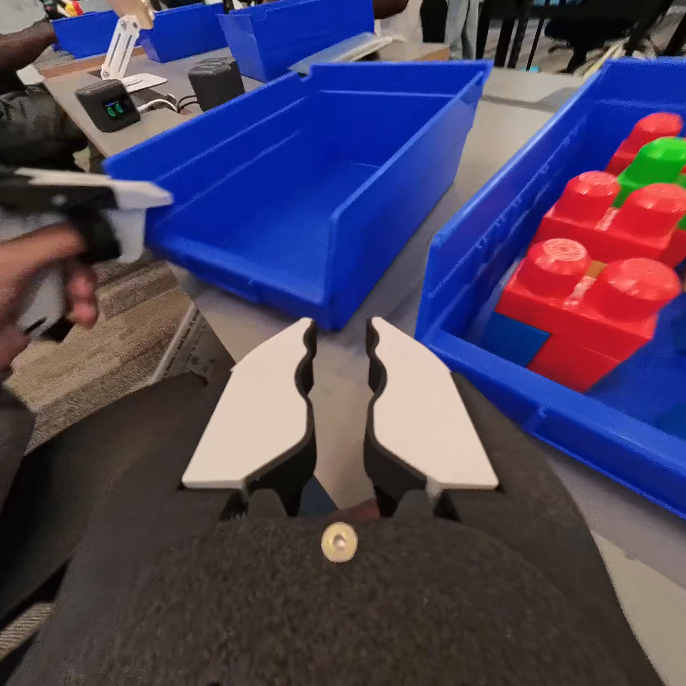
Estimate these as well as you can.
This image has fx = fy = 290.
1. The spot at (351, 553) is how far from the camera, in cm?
4.9 cm
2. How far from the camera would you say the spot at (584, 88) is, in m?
0.198 m
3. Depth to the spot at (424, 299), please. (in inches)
5.4 in
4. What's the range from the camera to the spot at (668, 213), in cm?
15.3 cm
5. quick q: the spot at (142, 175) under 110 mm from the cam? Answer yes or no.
no
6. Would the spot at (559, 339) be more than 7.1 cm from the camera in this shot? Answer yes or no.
yes
